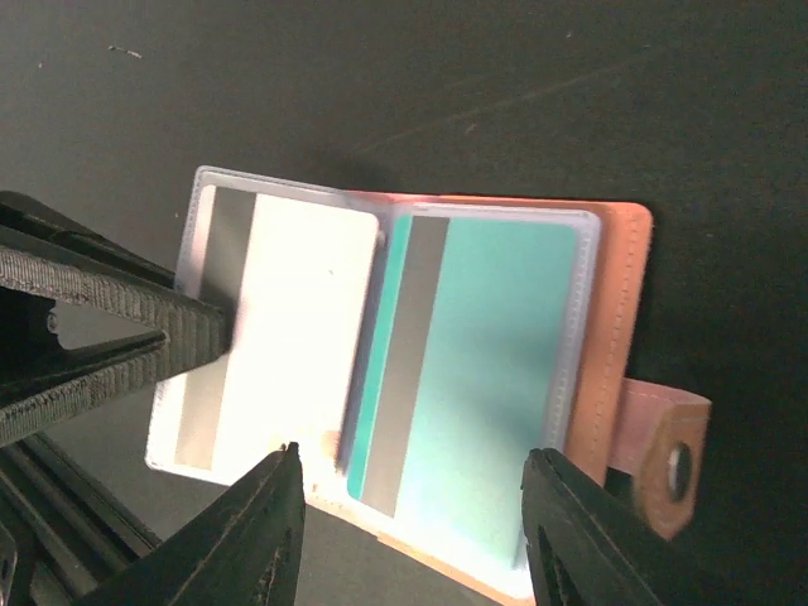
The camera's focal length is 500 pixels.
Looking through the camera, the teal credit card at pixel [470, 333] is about 13 cm away.
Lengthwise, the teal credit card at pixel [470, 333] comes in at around 9 cm.
